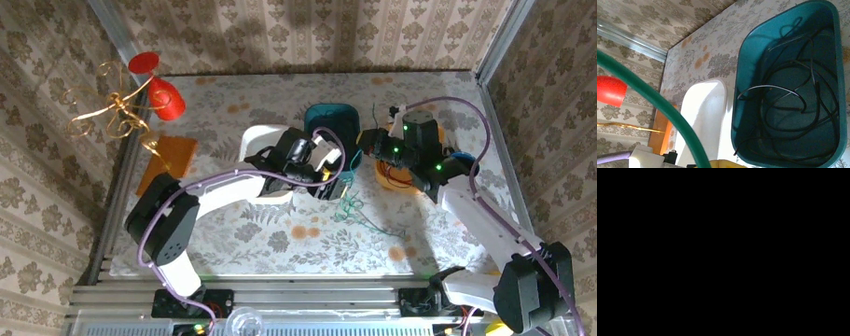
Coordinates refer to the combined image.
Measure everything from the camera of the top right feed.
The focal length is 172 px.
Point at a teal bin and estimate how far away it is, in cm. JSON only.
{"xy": [759, 56], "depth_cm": 34.9}
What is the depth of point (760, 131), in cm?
32.1
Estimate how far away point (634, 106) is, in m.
0.758
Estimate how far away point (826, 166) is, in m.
0.180
